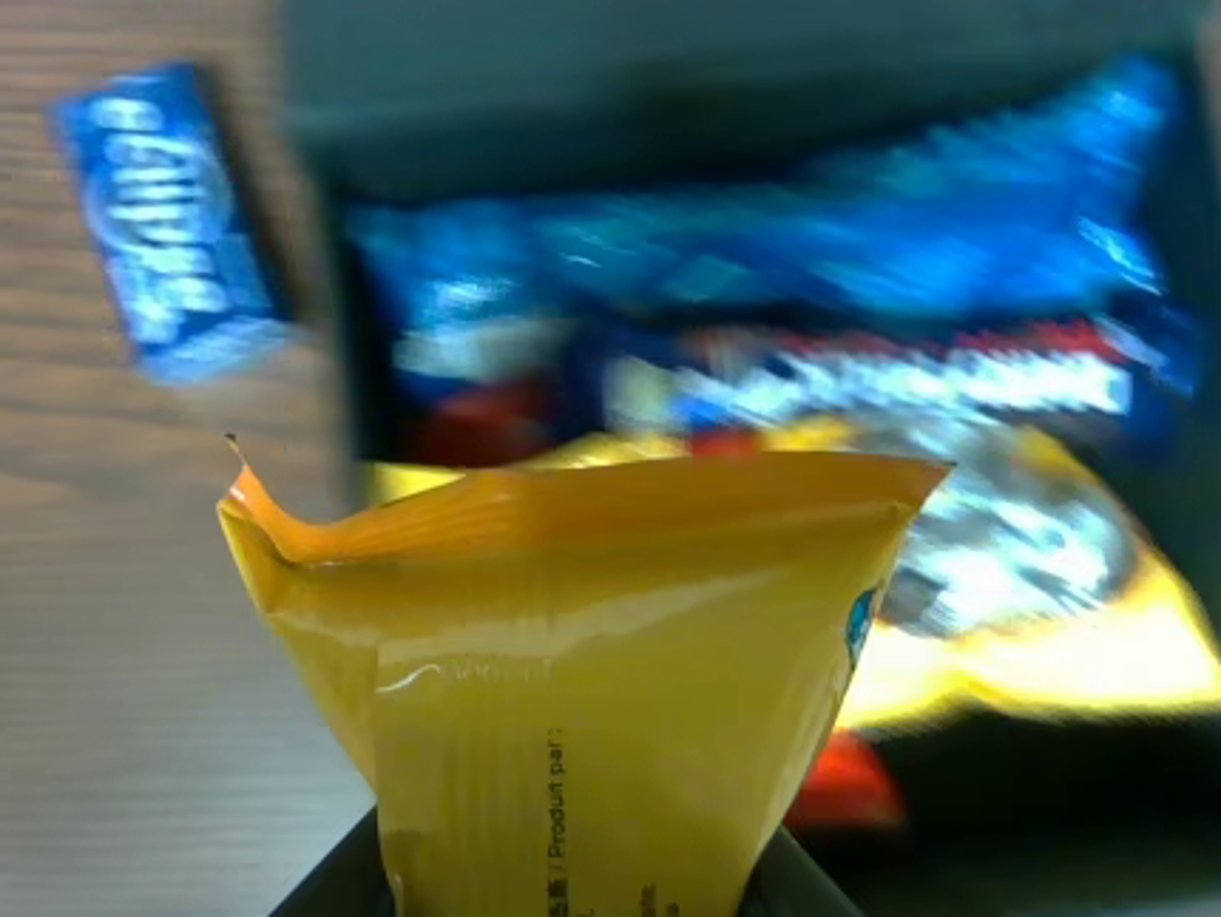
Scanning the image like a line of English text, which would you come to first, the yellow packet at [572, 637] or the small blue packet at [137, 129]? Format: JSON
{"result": "the small blue packet"}
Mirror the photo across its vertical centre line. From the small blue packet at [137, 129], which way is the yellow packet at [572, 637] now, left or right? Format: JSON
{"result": "left"}
